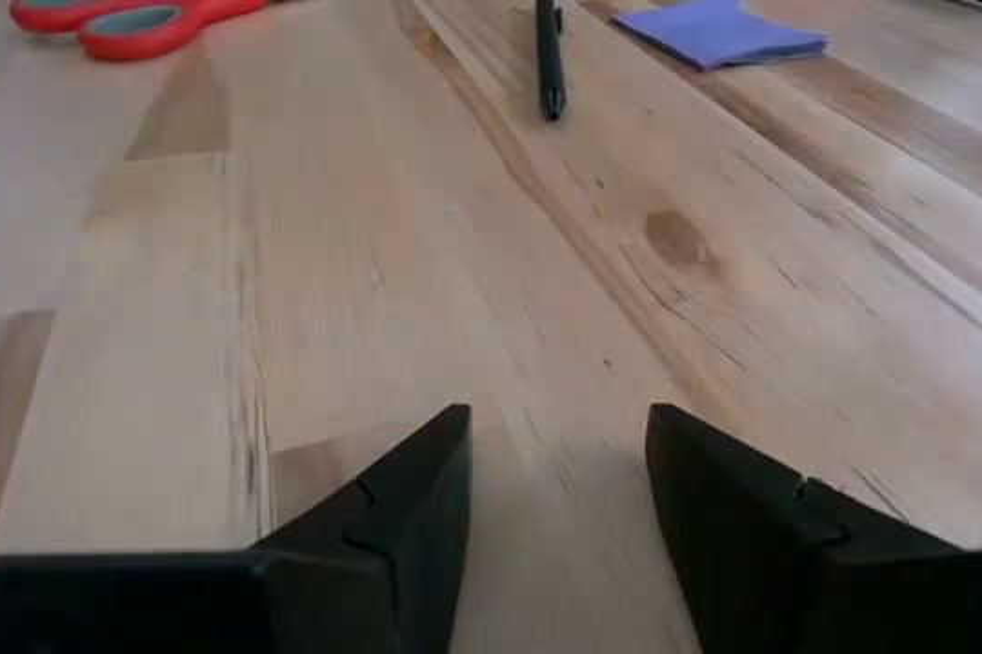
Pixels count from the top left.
In the end effector's own frame, reaching the scissors takes a move of 174 mm left, 88 mm up and 182 mm forward.
The distance separating the black pen from the fingertips is 173 mm.
